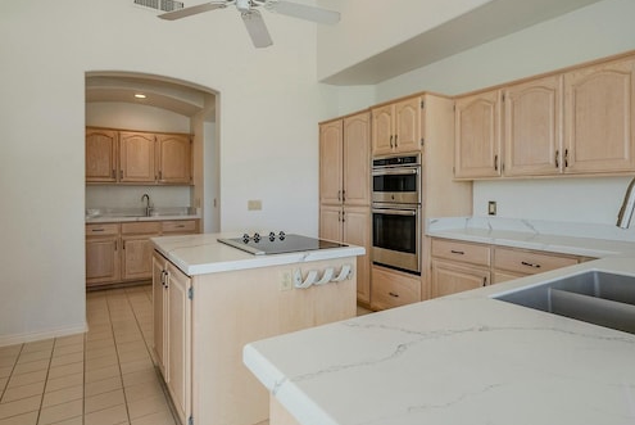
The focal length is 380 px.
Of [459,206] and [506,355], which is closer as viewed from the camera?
[506,355]

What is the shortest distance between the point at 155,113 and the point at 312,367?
6.03 meters

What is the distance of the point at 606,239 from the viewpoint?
2513mm

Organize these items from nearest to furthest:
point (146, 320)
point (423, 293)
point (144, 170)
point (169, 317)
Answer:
point (169, 317) < point (423, 293) < point (146, 320) < point (144, 170)

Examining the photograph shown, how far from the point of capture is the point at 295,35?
4.39 meters

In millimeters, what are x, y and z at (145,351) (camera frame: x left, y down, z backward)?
(1332, 1083, -3106)

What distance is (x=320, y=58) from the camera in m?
4.45

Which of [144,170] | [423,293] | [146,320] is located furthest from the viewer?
[144,170]

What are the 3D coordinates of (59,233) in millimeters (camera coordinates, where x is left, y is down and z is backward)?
(2162, 168, -3393)

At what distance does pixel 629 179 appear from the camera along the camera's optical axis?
240cm

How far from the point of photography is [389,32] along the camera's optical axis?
11.3 ft

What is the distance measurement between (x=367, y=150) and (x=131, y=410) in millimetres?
2812

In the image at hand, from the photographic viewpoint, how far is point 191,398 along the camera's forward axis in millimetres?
1834

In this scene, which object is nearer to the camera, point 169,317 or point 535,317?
point 535,317

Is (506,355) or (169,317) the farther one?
(169,317)

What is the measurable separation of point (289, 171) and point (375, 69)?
1.49m

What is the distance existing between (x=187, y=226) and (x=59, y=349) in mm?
2459

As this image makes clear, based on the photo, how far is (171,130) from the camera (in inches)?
237

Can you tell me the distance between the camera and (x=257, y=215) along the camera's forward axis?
4.25 meters

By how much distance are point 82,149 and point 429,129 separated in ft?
9.82

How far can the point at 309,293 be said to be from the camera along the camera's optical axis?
2.06 meters

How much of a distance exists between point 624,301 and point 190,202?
5823 mm

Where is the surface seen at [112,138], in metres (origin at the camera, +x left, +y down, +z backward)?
(2.78, -1.02, -5.39)
